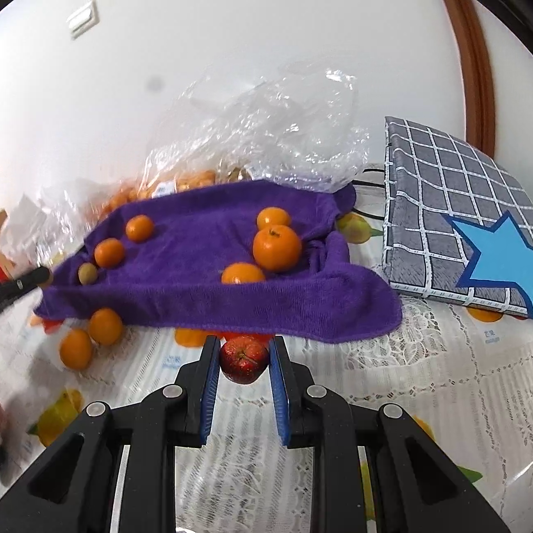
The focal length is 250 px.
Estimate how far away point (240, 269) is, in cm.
19.2
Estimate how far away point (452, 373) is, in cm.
11.4
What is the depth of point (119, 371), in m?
0.179
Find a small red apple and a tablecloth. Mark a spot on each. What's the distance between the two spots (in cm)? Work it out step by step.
Small red apple: pixel (244, 359), depth ≈ 10.7 cm
Tablecloth: pixel (424, 390), depth ≈ 11.5 cm
Offset in the image plane ≈ 11.6 cm
Depth offset = 11.5 - 10.7 = 0.8 cm
Distance = sqrt(offset in the image plane^2 + depth offset^2) = sqrt(11.6^2 + 0.8^2) = 11.6 cm
